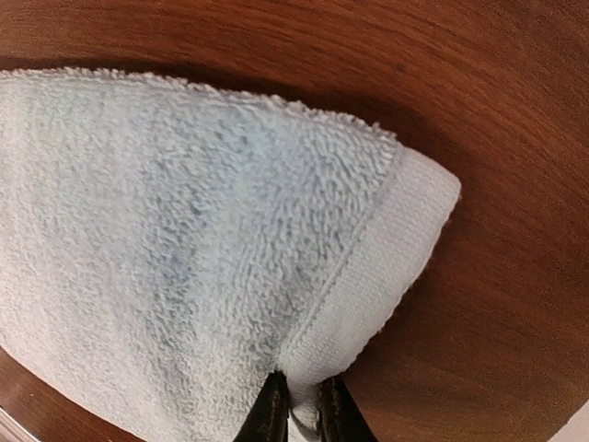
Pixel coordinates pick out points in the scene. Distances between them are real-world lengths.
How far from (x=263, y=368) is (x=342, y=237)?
1.86 inches

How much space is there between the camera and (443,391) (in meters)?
0.090

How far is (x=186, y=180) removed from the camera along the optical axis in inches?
3.00

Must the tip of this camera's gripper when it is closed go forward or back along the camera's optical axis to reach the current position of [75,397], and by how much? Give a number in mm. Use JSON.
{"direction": "forward", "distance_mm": 22}

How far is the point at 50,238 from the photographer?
0.090 meters

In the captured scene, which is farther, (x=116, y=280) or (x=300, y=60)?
(x=116, y=280)

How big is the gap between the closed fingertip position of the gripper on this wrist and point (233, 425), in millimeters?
35

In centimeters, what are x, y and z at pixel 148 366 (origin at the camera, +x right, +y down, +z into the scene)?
(-5.5, 5.4, 9.7)

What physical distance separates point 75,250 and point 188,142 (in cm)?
6.1

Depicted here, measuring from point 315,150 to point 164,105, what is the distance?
1.61 inches

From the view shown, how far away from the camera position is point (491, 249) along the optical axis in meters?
0.074

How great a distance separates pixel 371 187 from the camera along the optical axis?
69mm

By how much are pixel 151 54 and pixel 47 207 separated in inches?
2.62

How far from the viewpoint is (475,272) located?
0.077 meters

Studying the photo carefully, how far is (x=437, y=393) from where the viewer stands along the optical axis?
9.1 cm

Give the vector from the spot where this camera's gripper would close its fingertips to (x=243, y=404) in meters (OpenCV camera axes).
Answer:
(-0.021, 0.009, 0.001)

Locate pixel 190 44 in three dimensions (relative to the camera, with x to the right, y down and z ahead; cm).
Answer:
(-2.8, -4.5, 6.9)

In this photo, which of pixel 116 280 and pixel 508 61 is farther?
pixel 116 280

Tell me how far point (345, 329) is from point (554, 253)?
68 millimetres

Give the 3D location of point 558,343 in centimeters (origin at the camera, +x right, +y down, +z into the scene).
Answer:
(9.5, 4.5, 8.0)

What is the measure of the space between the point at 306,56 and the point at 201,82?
0.090 ft

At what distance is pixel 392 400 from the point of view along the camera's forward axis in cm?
9.4

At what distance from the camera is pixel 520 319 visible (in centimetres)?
7.9

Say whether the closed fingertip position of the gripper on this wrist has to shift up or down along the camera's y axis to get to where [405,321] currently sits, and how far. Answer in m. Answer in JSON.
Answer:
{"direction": "up", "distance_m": 0.025}
